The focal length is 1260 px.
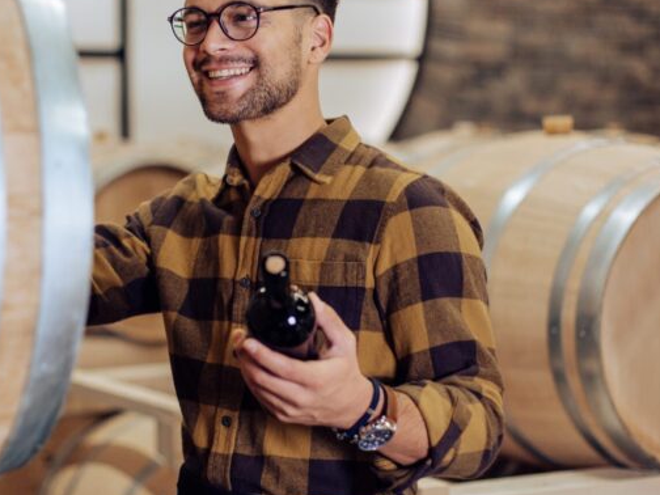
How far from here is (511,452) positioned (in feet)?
8.63

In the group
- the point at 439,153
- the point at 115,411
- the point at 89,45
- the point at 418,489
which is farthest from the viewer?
the point at 89,45

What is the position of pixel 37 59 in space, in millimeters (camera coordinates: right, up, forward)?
(-287, 184, 1220)

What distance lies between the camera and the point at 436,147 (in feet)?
11.3

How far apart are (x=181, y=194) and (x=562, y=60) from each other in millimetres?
6155

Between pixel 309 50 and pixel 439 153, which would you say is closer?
pixel 309 50

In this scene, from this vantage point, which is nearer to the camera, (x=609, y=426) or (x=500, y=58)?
(x=609, y=426)

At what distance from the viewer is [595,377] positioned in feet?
7.64

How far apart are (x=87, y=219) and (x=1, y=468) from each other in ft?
0.95

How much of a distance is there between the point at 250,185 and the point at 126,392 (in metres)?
1.51

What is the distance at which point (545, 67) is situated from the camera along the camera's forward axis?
7.59 meters

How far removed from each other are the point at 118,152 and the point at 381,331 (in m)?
2.34

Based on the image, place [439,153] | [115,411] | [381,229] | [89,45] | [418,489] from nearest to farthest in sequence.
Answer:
[381,229]
[418,489]
[439,153]
[115,411]
[89,45]

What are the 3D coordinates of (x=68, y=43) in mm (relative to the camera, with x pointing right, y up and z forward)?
(-262, 205, 1251)

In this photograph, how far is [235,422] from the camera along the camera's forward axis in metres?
1.62

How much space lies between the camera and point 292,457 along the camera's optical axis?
159 cm

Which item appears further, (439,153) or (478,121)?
(478,121)

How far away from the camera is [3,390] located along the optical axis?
1237 millimetres

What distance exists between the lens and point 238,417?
1.62m

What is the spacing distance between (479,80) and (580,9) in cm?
90

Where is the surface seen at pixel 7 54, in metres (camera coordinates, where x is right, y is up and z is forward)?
(-0.31, 0.19, 1.20)

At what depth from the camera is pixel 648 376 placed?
2.42 meters

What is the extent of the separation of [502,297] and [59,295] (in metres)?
1.40
